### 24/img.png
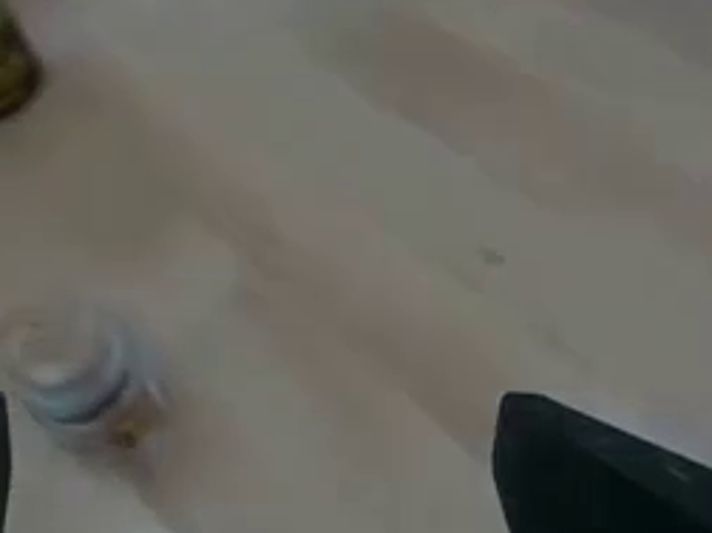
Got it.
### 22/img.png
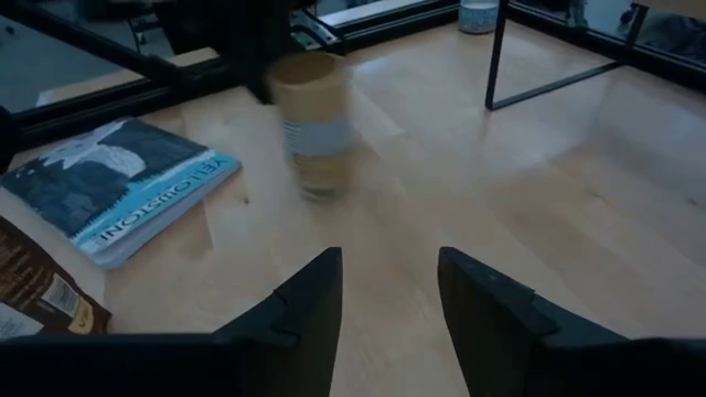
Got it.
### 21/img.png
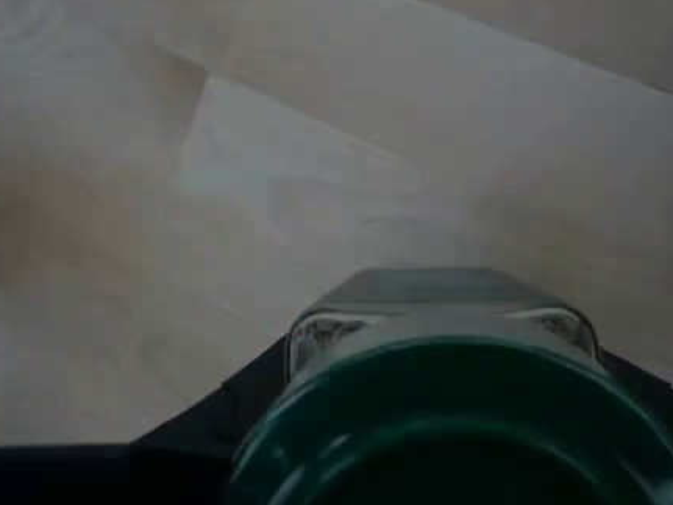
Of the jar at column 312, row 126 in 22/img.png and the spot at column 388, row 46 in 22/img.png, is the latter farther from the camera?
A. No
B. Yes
B
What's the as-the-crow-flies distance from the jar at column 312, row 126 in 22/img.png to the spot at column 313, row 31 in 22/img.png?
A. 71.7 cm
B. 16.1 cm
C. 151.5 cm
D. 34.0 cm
D
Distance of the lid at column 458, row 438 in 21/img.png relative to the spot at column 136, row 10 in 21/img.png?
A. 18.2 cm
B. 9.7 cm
A
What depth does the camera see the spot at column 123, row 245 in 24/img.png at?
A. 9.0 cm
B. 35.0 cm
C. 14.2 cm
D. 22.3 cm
B
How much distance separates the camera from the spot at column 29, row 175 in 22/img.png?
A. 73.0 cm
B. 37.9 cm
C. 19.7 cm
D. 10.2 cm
B
